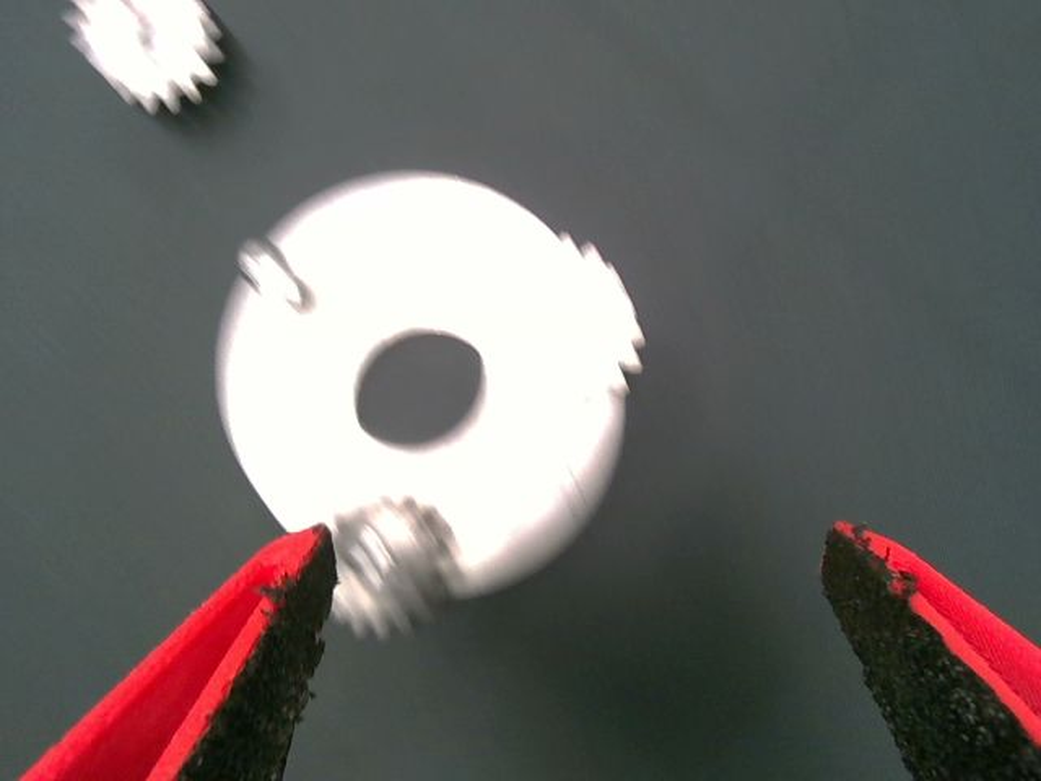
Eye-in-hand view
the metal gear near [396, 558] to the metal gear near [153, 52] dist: 19.2 centimeters.
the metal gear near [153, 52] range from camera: 21.3 centimeters.
